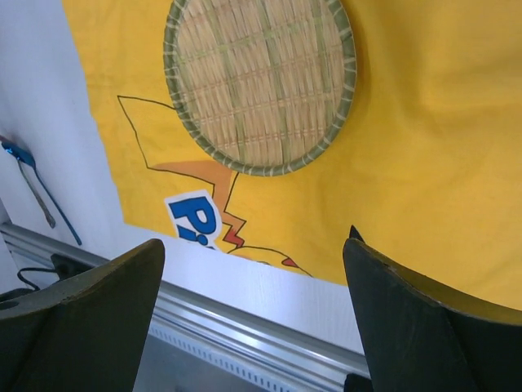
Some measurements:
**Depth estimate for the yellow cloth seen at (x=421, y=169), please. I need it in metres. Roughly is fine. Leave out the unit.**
0.25

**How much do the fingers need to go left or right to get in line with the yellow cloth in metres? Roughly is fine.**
0.13 to the right

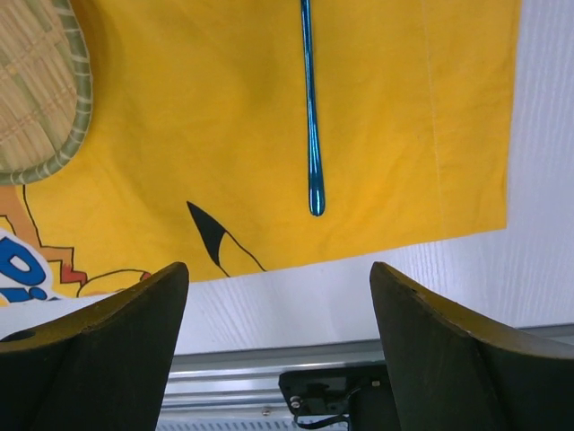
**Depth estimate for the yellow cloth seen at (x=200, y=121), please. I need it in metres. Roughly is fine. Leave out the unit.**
0.22

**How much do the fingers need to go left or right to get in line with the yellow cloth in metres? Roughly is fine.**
0.05 to the left

